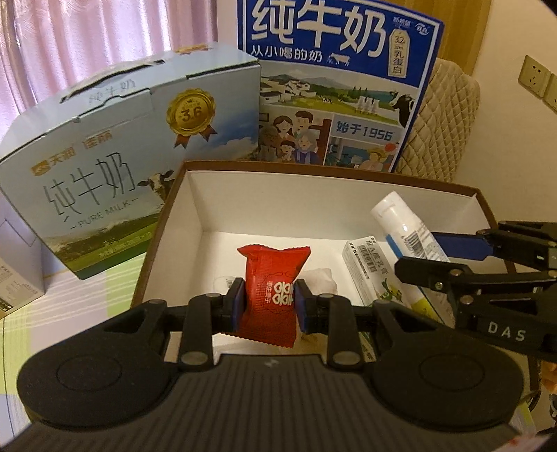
Of the two, the surface at 108,355 and the surface at 85,39, the farther is the surface at 85,39.
Looking through the camera, the surface at 327,222 is about 30.1 centimeters away.
Seen from the camera, of the surface at 445,238 and the surface at 339,16 the further one is the surface at 339,16.
